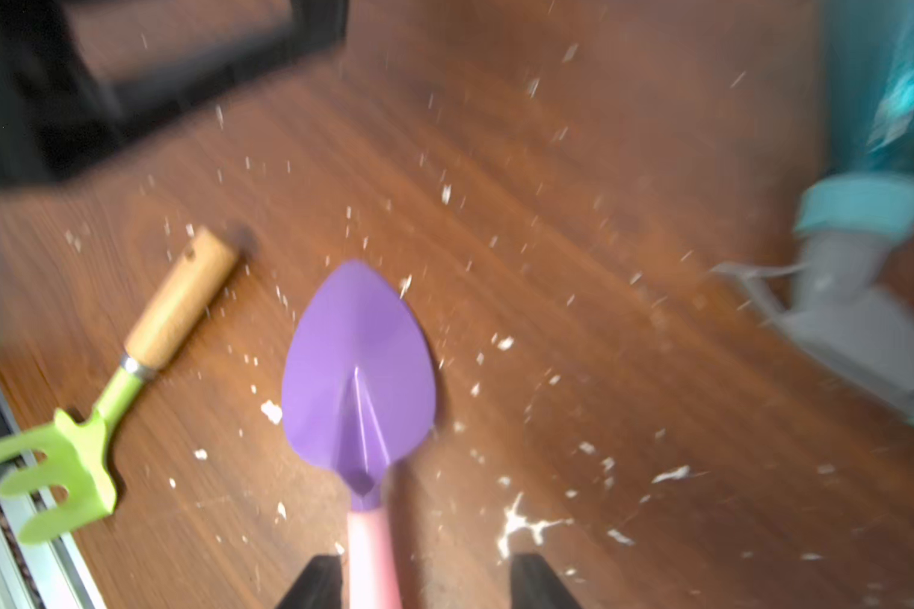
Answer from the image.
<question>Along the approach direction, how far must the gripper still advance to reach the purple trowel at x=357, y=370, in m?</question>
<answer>0.121 m</answer>
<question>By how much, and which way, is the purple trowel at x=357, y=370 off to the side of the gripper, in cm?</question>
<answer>left: 3.0 cm</answer>
